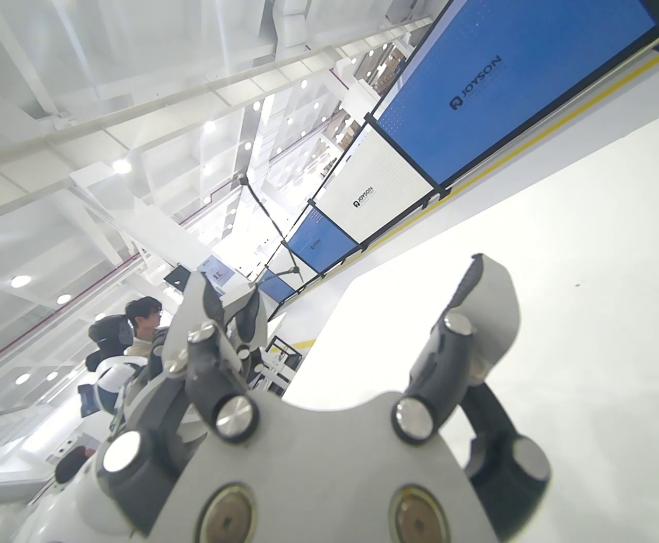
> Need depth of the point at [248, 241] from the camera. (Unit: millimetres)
6843 millimetres
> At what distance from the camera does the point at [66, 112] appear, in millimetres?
4467 millimetres
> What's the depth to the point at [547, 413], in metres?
0.171 metres
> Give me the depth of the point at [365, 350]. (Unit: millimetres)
421 millimetres
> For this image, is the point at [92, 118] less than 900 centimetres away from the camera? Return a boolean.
True
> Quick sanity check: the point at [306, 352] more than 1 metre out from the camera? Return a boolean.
True
